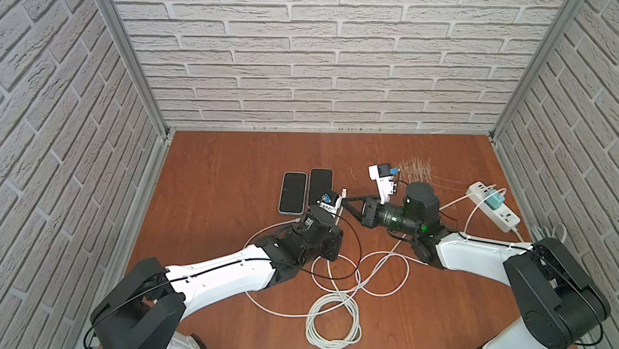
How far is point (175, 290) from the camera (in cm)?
45.7
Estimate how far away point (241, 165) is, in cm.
113.9
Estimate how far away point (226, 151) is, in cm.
118.0
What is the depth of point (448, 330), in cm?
82.7
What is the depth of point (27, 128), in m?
0.67
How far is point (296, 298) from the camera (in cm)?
87.1
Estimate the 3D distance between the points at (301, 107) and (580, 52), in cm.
78.2
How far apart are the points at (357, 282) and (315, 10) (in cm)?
71.8
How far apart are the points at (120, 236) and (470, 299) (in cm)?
97.0
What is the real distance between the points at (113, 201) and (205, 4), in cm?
59.0
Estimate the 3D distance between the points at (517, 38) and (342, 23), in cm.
49.9
